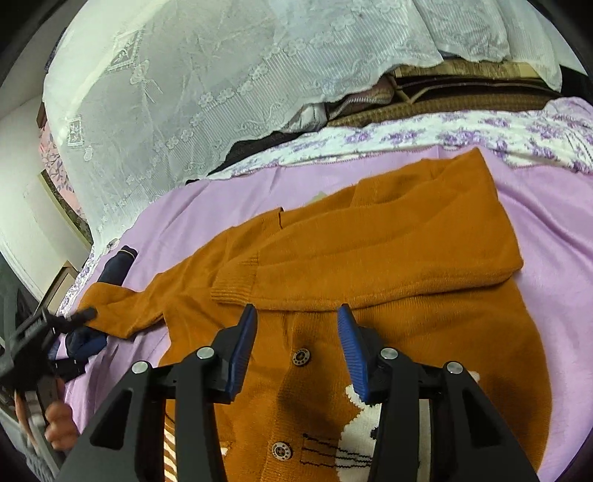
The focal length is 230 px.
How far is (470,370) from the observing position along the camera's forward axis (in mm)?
85

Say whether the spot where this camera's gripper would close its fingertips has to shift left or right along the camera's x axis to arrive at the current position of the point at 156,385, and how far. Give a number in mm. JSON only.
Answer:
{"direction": "left", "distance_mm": 52}

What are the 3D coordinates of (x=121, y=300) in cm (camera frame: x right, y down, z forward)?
(-28.4, 7.7, 27.7)

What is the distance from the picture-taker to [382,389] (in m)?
0.063

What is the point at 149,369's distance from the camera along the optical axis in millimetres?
62

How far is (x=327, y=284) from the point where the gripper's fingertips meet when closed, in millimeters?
41

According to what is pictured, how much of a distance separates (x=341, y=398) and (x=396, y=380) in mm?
55

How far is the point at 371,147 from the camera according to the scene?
279 mm

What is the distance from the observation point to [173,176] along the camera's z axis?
2.159 ft

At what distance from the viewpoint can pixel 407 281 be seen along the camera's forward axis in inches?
5.46

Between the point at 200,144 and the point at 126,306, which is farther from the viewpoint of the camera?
the point at 200,144

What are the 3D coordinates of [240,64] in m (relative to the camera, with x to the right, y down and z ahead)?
(-0.142, -0.457, 0.399)

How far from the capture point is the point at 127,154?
591 mm

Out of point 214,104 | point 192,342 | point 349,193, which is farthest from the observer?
point 214,104

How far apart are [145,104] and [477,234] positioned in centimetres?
82.7

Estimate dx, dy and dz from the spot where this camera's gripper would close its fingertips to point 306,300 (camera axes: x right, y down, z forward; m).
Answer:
(0.004, -0.002, 0.030)

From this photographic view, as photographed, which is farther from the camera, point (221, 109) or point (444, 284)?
point (221, 109)

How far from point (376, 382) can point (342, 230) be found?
14.4 cm

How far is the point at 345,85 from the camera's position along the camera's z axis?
38.7 centimetres

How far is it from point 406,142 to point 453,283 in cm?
21.1

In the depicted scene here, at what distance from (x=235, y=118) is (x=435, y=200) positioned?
54.5 cm

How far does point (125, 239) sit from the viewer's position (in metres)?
0.613

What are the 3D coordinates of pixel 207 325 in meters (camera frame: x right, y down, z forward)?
(-0.079, 0.063, 0.180)

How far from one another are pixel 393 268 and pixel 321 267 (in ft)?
0.184

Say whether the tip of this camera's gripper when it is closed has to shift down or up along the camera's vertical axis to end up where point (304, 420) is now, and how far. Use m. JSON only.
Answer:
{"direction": "down", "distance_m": 0.055}

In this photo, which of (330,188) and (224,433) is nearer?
(224,433)

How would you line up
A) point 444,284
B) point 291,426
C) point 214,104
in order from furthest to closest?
1. point 214,104
2. point 444,284
3. point 291,426
